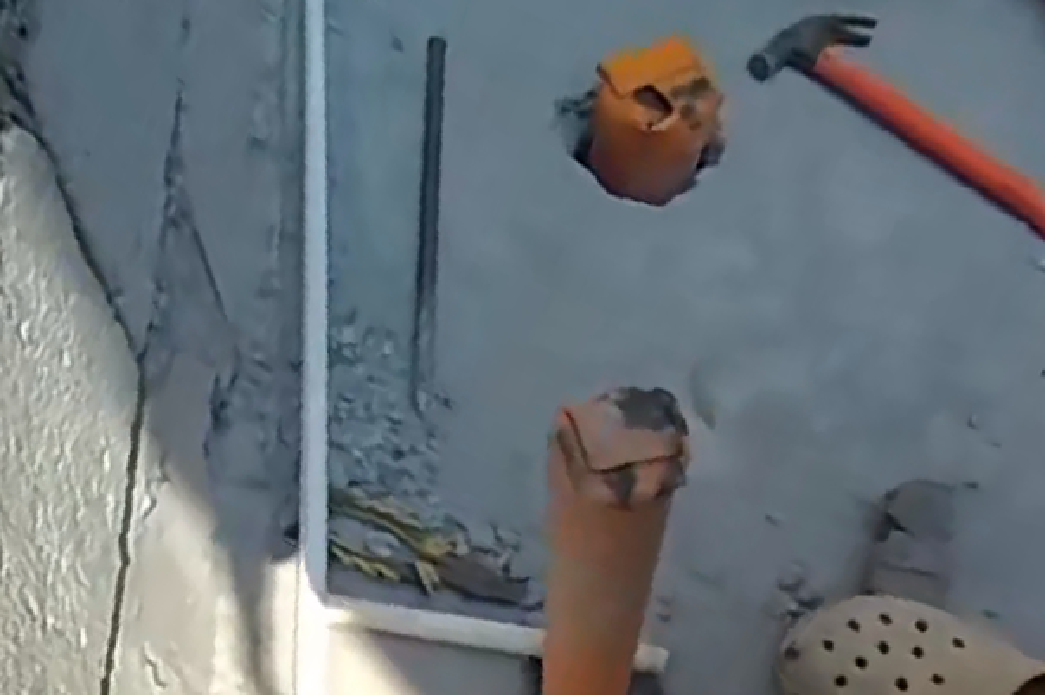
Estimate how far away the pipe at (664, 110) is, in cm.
100.2
